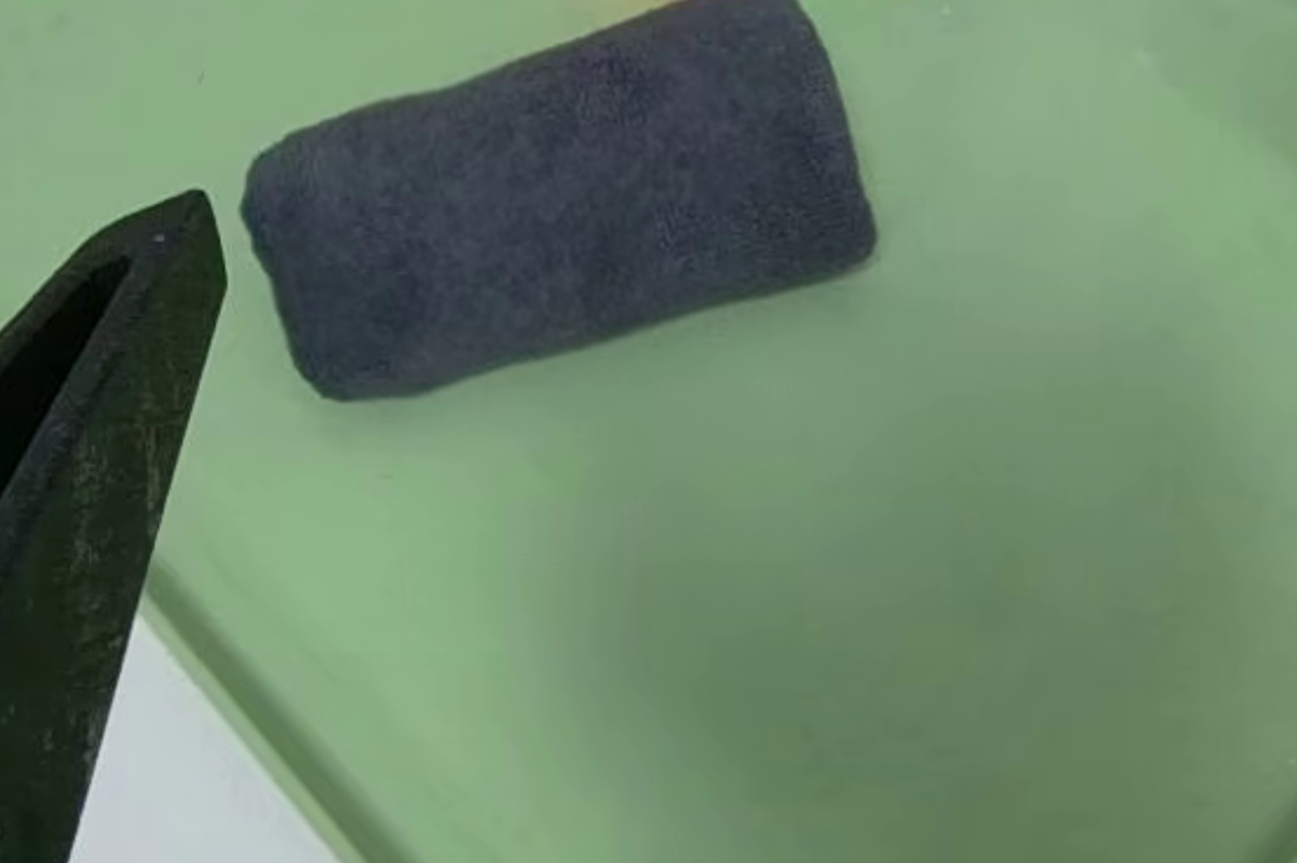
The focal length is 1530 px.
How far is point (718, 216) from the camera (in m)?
0.29
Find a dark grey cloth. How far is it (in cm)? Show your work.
Pixel: (615, 186)
Edge pixels: (277, 297), (843, 109)
Span in the image = √((843 - 277)² + (297 - 109)²) = 596 px
Actual span ≈ 11.3 cm
Depth = focal length · actual span / span in the image = 1530 · 11.3 / 596 = 29.0 cm
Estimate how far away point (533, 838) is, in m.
0.27
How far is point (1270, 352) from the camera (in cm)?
29.2
